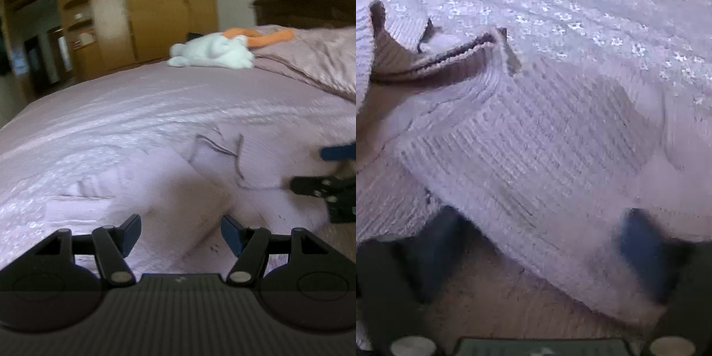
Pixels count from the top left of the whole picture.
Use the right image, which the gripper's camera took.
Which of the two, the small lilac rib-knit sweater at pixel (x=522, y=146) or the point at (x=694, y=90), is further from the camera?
point at (x=694, y=90)

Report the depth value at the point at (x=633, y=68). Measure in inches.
13.1

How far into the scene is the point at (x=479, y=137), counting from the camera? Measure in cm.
17.0

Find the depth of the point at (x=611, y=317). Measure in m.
0.131

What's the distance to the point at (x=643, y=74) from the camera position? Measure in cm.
32.8

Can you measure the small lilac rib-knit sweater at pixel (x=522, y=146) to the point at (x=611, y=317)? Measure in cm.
7.4

